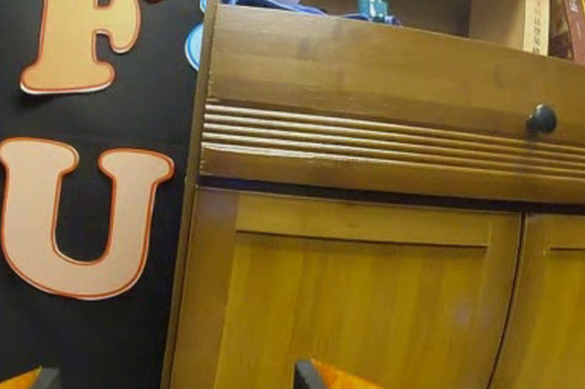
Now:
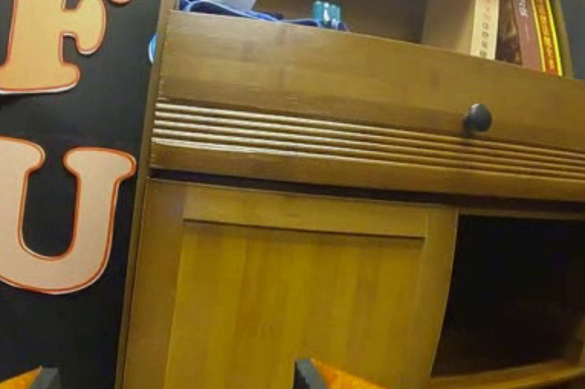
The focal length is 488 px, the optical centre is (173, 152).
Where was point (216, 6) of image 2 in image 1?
[263, 1]
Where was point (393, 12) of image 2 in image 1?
[438, 8]
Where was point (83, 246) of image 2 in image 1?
[118, 250]
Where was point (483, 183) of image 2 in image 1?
[543, 188]
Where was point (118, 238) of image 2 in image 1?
[157, 244]
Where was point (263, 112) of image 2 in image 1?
[319, 113]
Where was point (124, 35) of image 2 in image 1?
[159, 33]
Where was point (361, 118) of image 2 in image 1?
[421, 119]
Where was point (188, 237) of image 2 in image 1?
[241, 248]
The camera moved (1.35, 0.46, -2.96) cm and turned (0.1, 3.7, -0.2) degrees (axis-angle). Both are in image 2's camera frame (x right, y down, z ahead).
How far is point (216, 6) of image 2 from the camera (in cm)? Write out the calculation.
In image 1: (263, 1)
Lens distortion: too large to triangulate
Depth ≈ 48.6 cm
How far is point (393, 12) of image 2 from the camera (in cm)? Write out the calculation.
In image 1: (438, 8)
Lens distortion: too large to triangulate
Depth ≈ 75.7 cm
